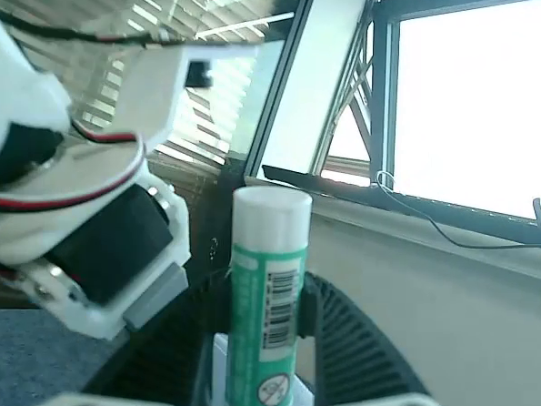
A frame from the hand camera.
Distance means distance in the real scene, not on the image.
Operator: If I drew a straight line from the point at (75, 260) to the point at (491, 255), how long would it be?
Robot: Roughly 42.2cm.
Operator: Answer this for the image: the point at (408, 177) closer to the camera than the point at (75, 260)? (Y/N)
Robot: N.
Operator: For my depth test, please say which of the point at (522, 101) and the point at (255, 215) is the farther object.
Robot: The point at (522, 101).
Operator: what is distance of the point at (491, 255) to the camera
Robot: Roughly 43.7cm.
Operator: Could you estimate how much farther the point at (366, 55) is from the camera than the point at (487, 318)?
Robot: Roughly 47.1cm.
